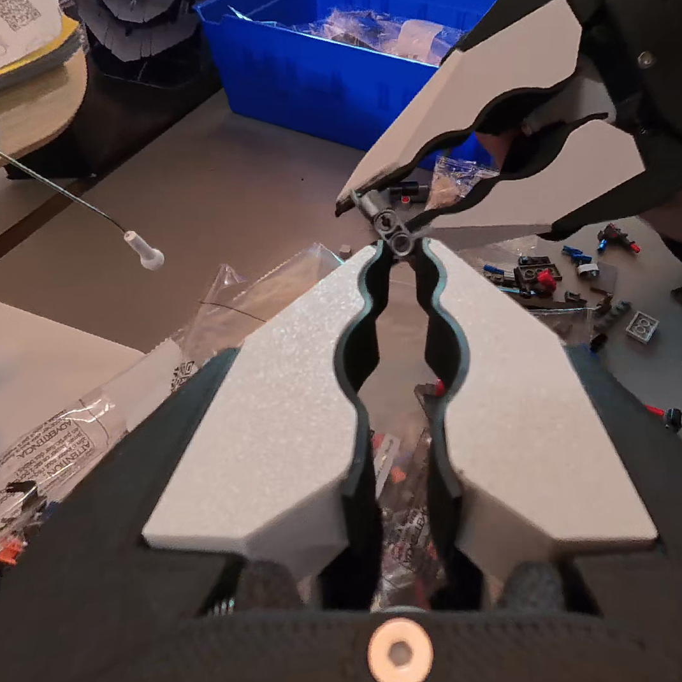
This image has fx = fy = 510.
| camera proximity the surface at (254,40) vs the small grey connector at (392,225) | the small grey connector at (392,225) |
| more distant: the surface at (357,604) or the surface at (171,458) | the surface at (357,604) |
| the blue bin at (322,78) observed depth | 443 mm |
| the surface at (146,225) observed depth | 429 mm |
| camera range to the surface at (500,430) | 76 mm |
| camera depth of the surface at (560,142) | 162 mm |
